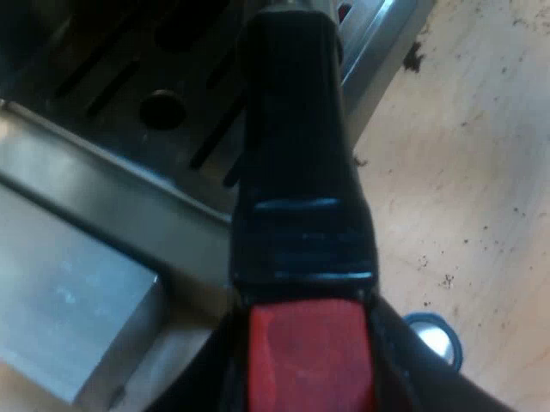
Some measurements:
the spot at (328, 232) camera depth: 0.090 meters
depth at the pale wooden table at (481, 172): 0.287 meters
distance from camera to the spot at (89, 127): 0.208 meters
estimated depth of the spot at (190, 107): 0.217 meters
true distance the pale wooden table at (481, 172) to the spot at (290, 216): 0.225 meters
